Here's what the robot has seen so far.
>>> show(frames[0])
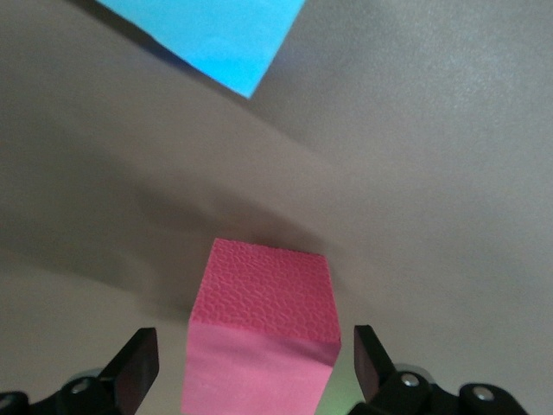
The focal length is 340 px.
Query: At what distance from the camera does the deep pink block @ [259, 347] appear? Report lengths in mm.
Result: 125
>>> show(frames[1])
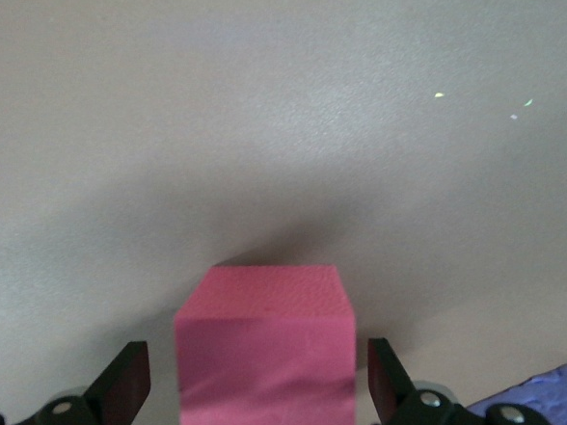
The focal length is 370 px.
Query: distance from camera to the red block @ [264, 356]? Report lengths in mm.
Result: 122
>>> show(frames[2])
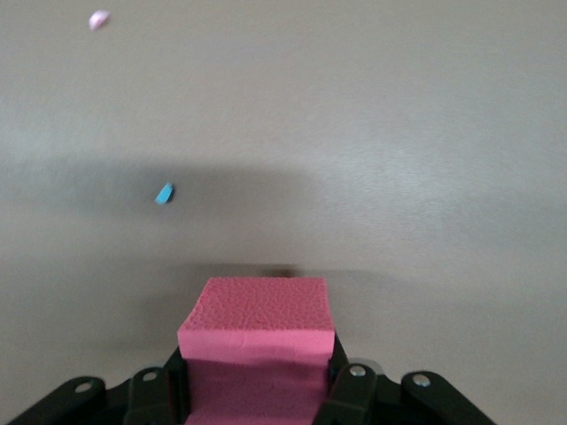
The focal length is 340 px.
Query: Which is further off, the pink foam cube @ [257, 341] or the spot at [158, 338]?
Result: spot at [158, 338]
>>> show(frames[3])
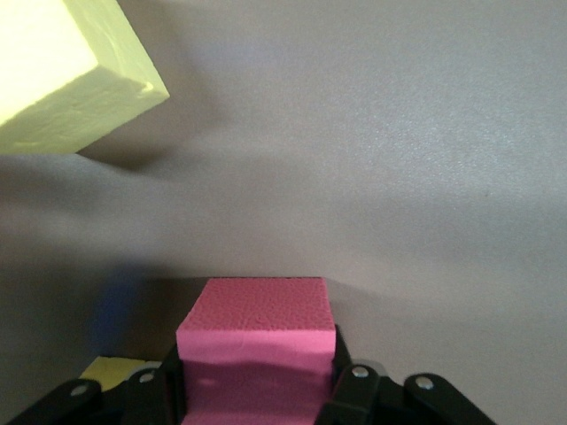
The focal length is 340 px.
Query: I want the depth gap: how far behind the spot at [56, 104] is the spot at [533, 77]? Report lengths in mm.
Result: 49
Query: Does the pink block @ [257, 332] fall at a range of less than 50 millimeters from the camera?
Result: No
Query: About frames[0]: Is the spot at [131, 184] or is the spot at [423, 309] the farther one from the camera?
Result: spot at [423, 309]
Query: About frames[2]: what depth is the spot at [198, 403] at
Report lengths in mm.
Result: 125
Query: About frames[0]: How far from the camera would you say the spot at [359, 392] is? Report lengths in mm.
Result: 230
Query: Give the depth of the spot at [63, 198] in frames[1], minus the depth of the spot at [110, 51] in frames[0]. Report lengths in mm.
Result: 38
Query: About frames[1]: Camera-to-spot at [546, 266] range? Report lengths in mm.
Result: 176
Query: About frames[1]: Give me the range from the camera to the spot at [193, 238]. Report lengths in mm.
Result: 176
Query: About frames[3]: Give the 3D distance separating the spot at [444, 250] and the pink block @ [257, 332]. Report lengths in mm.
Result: 111
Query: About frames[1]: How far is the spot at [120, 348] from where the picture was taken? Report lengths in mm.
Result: 183
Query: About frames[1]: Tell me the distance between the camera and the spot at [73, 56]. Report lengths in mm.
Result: 166
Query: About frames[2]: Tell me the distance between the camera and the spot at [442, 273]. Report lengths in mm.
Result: 212
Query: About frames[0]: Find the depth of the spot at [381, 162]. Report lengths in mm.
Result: 157
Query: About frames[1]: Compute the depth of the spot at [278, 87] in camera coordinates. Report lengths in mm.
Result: 167
